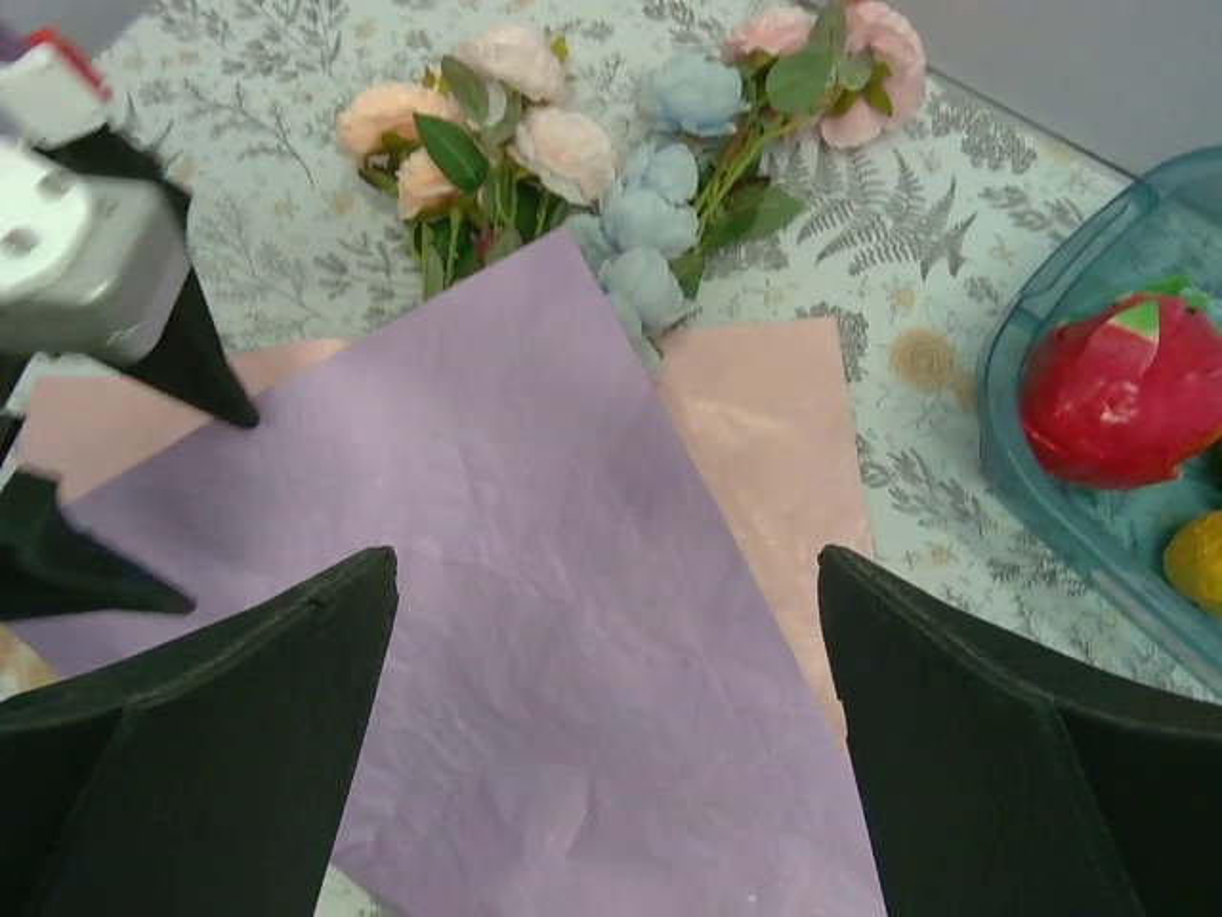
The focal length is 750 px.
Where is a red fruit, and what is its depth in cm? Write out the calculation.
Pixel: (1121, 386)
Opposite edges: (1120, 300), (1120, 488)
Span in pixels = 488 - 300 = 188 px
Real span ~ 9.3 cm
Distance from the camera = focal length * real span / span in pixels = 750 * 9.3 / 188 = 37.1 cm
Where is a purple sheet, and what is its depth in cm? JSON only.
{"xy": [600, 740], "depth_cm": 35.5}
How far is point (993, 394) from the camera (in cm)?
36.1
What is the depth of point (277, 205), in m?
0.50
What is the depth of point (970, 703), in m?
0.09
